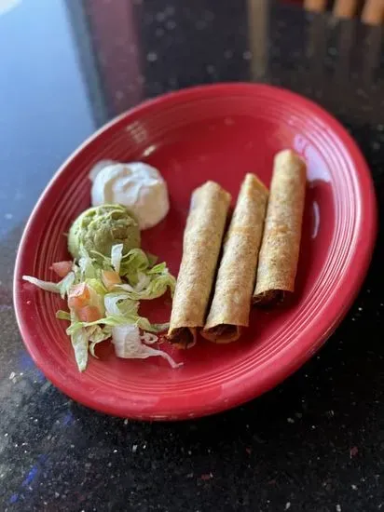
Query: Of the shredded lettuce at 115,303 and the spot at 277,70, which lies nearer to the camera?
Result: The shredded lettuce at 115,303
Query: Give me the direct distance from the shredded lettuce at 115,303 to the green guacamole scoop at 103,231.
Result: Around 6.0 centimeters
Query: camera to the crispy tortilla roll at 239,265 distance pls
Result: Around 67.5 centimeters
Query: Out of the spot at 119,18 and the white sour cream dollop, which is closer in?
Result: The white sour cream dollop
